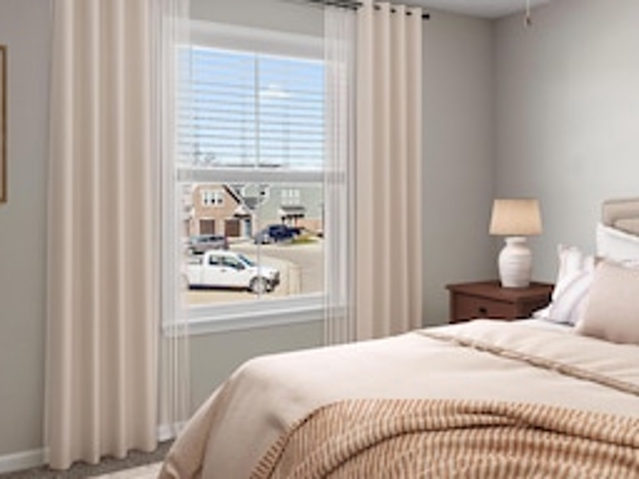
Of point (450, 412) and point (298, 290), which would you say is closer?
point (450, 412)

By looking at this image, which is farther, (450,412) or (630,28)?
(630,28)

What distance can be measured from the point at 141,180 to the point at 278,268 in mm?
992

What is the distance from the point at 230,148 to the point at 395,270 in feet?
3.88

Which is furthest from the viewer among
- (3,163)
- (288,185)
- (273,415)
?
(288,185)

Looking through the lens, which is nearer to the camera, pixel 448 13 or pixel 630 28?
pixel 630 28

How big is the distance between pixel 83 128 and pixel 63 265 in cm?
64

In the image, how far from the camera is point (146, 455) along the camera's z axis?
12.6 feet

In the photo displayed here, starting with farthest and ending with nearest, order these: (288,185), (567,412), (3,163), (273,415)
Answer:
(288,185)
(3,163)
(273,415)
(567,412)

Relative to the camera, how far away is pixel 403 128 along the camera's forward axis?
4.49 metres

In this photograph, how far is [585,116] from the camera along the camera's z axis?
4.19m

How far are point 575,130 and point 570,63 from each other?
15.8 inches

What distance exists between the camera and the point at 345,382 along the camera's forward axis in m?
2.45

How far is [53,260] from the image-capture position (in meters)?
3.71

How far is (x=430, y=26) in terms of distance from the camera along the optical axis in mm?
4680

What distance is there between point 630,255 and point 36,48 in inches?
113

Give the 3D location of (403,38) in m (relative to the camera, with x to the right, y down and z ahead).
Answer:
(0.50, -1.19, 4.46)

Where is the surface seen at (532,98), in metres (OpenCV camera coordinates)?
(1.33, -0.88, 4.59)

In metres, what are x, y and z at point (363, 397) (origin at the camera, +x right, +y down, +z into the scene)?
(0.14, 0.46, 2.28)

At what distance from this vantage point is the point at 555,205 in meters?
4.46

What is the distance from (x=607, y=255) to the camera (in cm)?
355

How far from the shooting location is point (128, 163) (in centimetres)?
380

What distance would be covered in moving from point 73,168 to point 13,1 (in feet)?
2.58
